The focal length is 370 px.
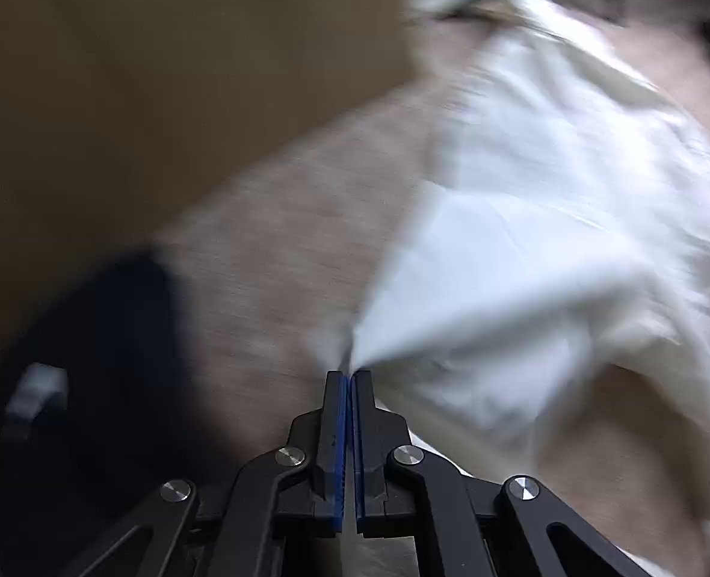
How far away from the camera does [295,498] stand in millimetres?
68

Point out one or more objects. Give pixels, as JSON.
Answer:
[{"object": "white shirt", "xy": [565, 213]}]

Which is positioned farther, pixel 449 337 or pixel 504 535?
pixel 449 337

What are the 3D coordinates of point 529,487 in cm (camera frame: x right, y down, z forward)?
(3.8, 4.3, 6.5)

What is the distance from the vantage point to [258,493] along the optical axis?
64 mm

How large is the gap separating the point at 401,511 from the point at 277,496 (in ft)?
0.084

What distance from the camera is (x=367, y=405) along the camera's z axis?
0.336ft

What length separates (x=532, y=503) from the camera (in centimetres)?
6.0

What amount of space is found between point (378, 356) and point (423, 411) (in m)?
0.030

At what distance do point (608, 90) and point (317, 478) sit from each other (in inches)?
13.09

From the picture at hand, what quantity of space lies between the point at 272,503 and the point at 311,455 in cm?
2.0

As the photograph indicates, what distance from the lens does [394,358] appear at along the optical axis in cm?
13.7

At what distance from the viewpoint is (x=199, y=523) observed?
0.059 meters

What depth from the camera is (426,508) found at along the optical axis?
0.062 m

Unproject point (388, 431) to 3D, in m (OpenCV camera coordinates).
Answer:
(0.009, 0.037, 0.091)

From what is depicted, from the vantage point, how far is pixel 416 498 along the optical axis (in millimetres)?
69
